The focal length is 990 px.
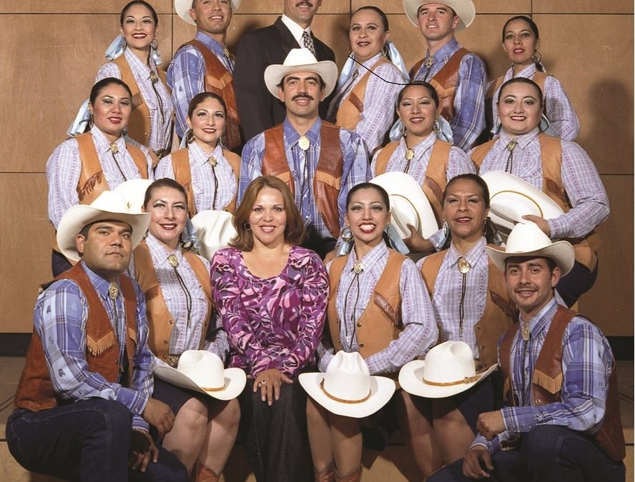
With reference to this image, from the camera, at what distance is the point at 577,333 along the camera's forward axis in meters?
3.15

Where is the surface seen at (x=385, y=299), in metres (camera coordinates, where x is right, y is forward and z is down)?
(0.27, 3.87, 0.23)

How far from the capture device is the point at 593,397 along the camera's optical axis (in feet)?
10.00

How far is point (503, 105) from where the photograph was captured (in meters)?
4.48

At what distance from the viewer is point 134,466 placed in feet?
10.2

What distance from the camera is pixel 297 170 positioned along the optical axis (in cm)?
449

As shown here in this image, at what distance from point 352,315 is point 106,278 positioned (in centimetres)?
104

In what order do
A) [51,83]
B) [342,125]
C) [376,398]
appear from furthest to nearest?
[51,83] → [342,125] → [376,398]

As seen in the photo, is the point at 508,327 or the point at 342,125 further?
the point at 342,125

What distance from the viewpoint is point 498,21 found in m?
6.07

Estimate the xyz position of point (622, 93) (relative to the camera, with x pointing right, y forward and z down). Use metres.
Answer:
(1.85, 6.01, -0.90)

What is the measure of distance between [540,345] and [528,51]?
2.19 meters

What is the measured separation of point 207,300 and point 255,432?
64cm

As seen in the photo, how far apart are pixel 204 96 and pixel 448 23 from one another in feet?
4.44

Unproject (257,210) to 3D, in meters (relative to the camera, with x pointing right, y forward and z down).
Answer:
(-0.24, 3.94, -0.12)

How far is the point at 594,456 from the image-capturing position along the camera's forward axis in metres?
3.05

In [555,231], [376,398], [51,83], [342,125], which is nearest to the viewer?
[376,398]

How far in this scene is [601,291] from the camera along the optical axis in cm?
595

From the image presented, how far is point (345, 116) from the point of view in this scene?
16.2 ft

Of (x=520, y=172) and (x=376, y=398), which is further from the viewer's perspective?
(x=520, y=172)

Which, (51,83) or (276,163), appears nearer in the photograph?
(276,163)

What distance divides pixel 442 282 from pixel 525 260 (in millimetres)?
634

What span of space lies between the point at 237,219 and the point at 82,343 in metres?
1.02
